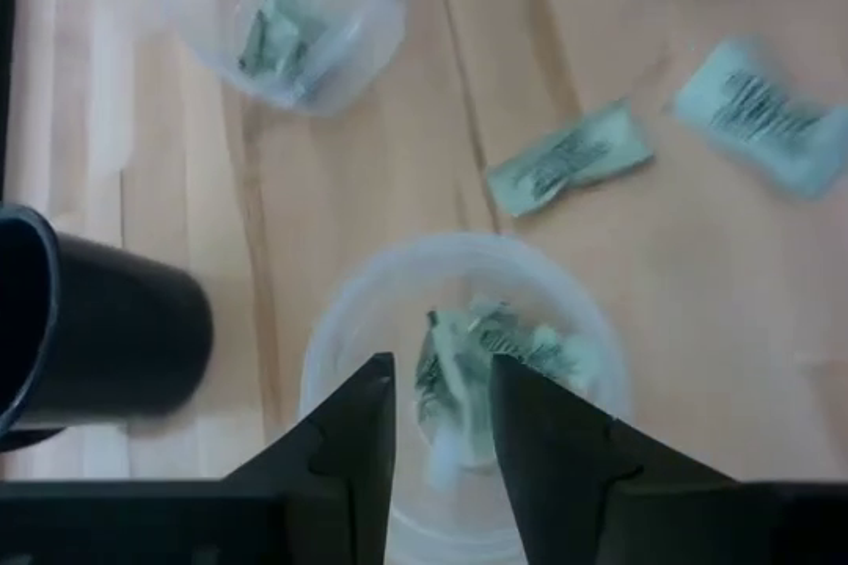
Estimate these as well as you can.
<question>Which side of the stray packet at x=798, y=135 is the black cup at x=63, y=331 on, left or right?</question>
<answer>left</answer>
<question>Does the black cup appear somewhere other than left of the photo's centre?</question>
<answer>no</answer>
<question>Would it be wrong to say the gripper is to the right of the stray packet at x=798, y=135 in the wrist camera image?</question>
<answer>yes</answer>
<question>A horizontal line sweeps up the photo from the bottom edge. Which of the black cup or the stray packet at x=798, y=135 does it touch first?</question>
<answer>the black cup</answer>
